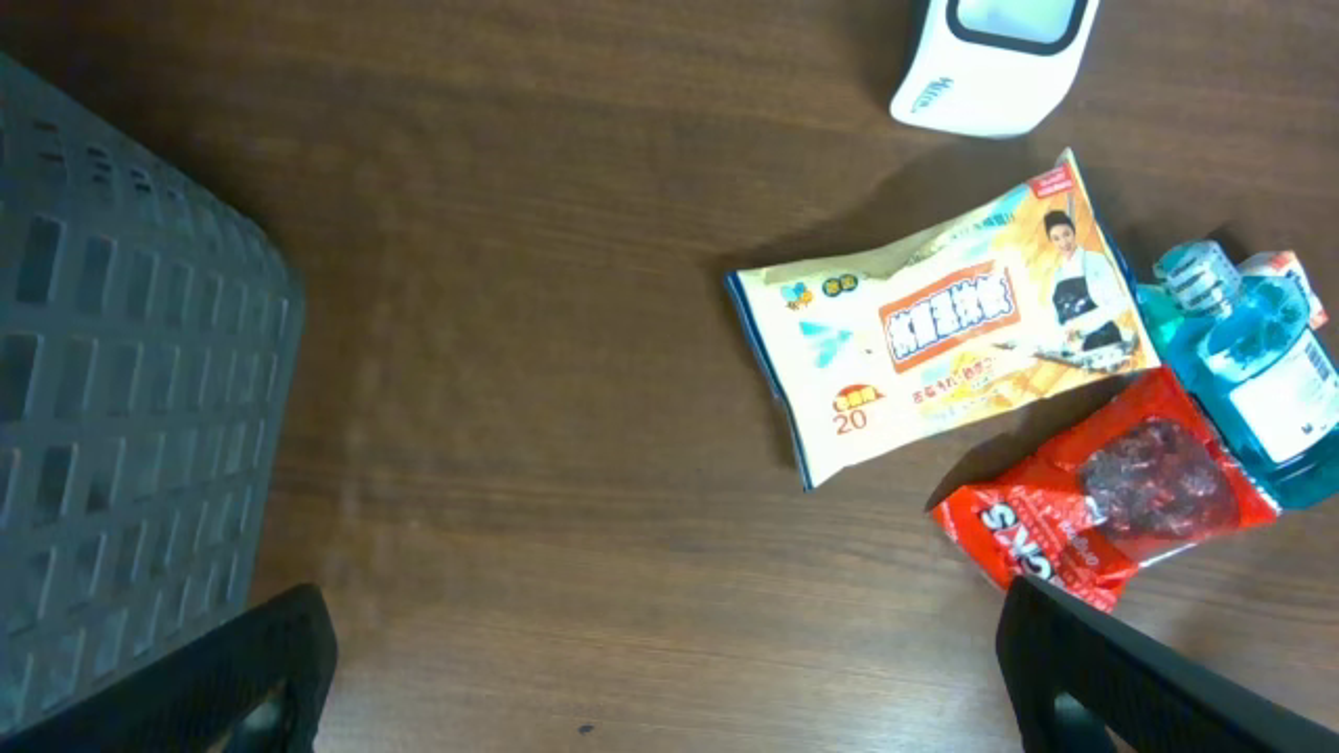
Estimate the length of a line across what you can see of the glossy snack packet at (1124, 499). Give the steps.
Real span ≈ 15.0 cm
Endpoints: (993, 580), (1218, 442)
Span in the image = √((1218 - 993)² + (580 - 442)²) = 264 px
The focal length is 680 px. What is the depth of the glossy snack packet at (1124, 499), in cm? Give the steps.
Distance from the camera = focal length · real span / span in the image = 680 · 15.0 / 264 = 38.6 cm
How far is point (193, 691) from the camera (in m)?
0.068
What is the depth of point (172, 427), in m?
0.285
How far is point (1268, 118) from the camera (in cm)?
43.9
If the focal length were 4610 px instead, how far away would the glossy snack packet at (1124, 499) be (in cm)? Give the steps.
Distance from the camera = focal length · real span / span in the image = 4610 · 15.0 / 264 = 261.9 cm
